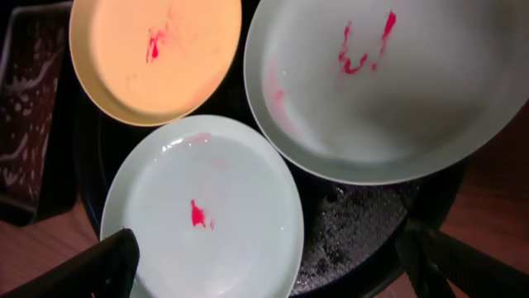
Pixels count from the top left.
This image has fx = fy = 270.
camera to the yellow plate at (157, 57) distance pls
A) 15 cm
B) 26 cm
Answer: B
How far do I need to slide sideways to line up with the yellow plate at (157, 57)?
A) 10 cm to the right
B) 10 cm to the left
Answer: B
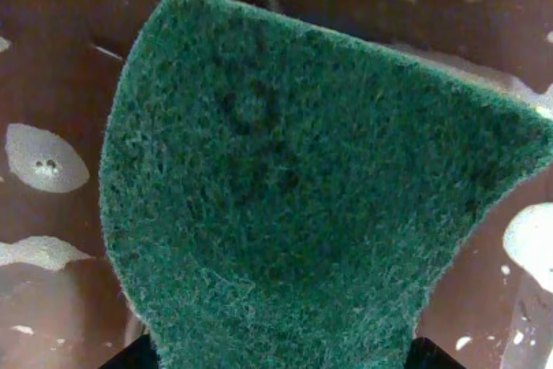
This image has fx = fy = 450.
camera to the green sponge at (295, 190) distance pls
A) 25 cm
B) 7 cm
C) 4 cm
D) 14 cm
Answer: B
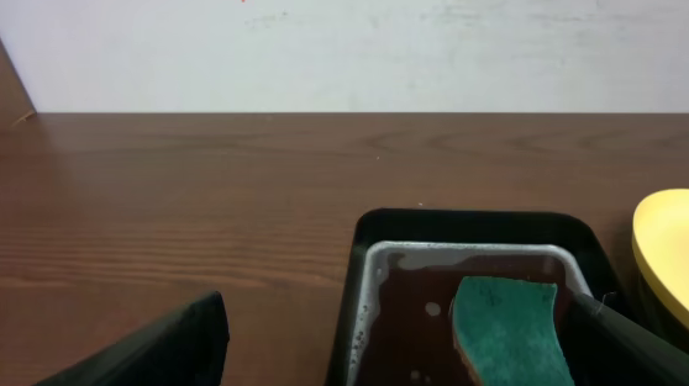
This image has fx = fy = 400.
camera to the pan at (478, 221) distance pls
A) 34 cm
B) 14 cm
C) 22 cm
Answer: A
